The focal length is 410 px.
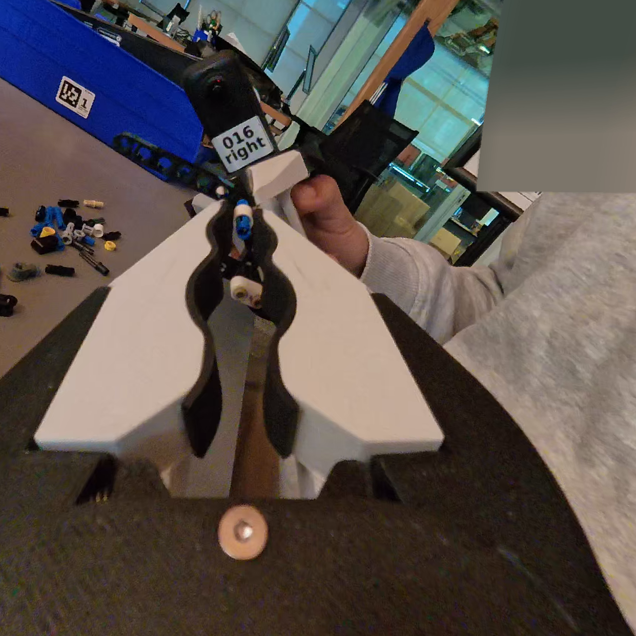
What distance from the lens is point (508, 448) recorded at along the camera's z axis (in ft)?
0.242

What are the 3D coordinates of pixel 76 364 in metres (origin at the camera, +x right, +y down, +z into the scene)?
(-0.045, 0.008, 0.072)

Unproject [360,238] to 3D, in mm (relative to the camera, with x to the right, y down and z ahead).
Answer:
(27, -59, 296)

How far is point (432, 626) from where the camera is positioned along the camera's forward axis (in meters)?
0.052

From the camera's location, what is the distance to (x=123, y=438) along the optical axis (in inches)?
2.51

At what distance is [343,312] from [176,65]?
0.474 meters

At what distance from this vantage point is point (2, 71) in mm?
370

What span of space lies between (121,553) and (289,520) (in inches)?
0.80

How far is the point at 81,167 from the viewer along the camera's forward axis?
1.120 ft

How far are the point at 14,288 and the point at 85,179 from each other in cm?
18.0

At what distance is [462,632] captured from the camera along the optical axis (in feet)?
0.170

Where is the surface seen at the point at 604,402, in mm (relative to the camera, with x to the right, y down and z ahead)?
(127, 34, 223)

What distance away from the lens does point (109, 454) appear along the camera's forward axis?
63 millimetres

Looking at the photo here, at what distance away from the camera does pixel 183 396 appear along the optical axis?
7.1 centimetres

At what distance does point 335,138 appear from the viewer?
2387mm
